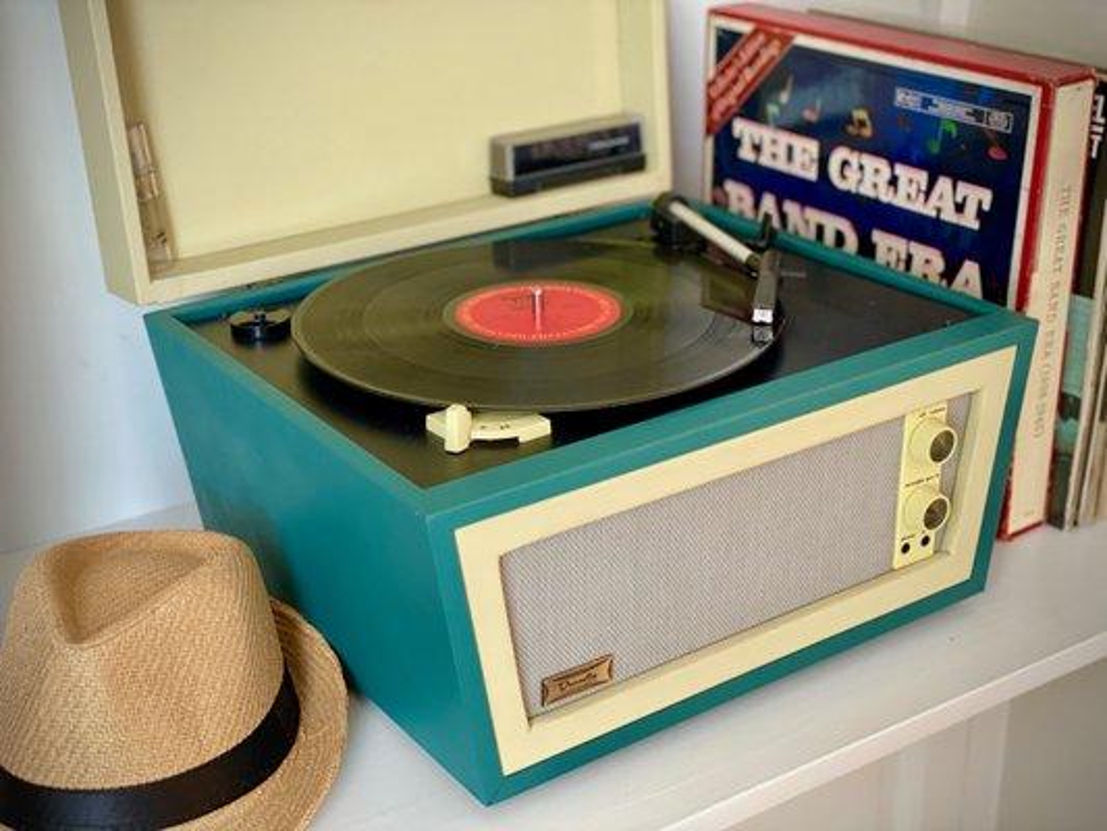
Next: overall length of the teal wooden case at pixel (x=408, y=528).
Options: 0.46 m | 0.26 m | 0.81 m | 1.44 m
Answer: 0.46 m
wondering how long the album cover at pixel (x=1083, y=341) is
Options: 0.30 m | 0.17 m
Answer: 0.30 m
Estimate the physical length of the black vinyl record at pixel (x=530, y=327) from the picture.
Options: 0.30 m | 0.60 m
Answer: 0.30 m
